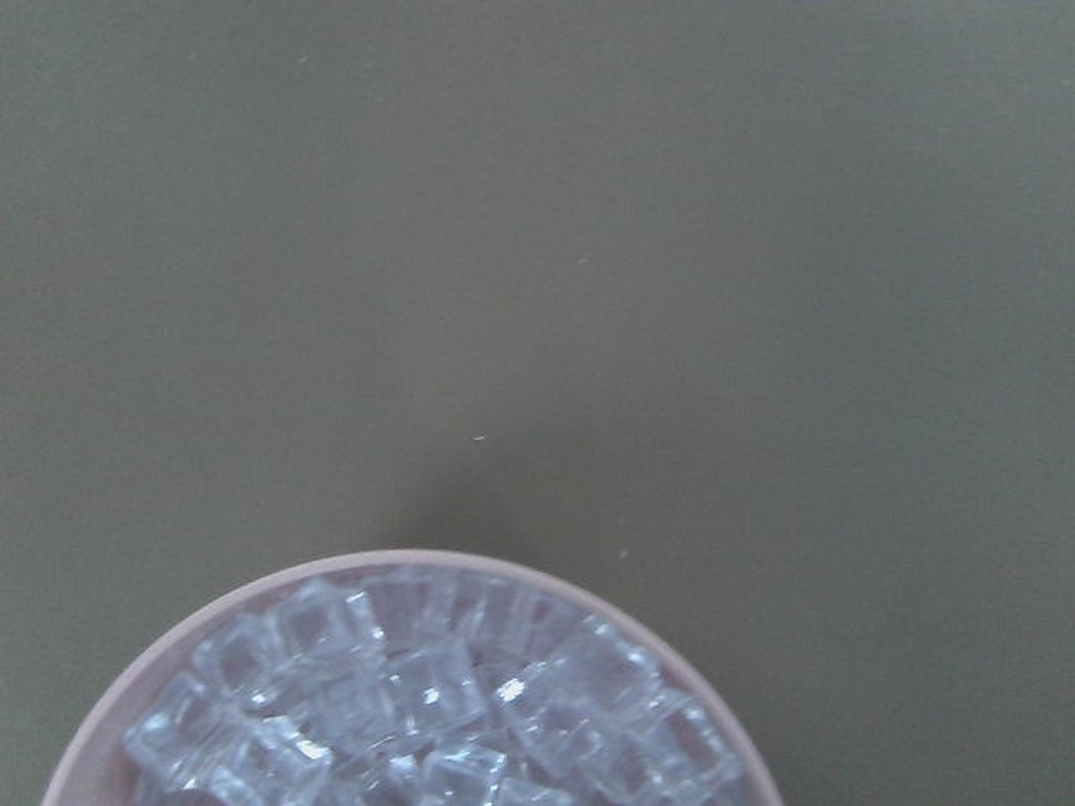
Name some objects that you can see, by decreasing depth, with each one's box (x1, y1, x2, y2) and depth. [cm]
clear plastic cube: [422, 744, 507, 806]; 23.7 cm
clear plastic cube: [388, 641, 485, 737]; 23.7 cm
pink round bowl: [42, 549, 783, 806]; 21.3 cm

